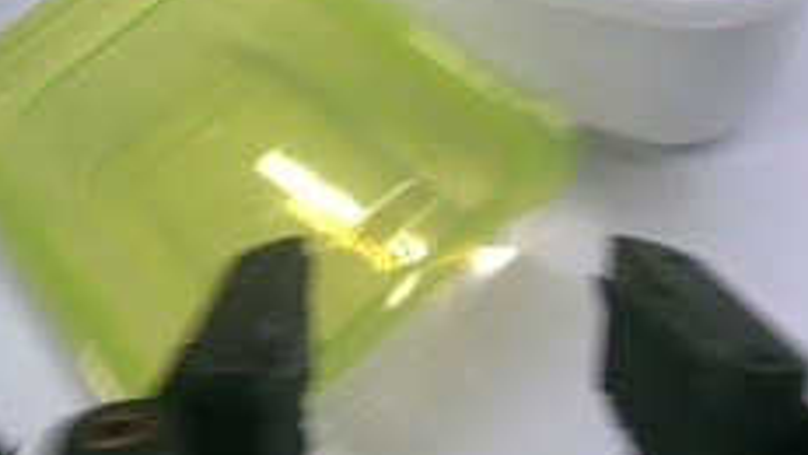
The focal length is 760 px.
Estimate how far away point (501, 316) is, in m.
0.202
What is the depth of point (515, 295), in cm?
20.4
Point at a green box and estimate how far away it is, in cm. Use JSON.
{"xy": [250, 166], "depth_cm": 24.1}
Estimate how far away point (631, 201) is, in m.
0.210
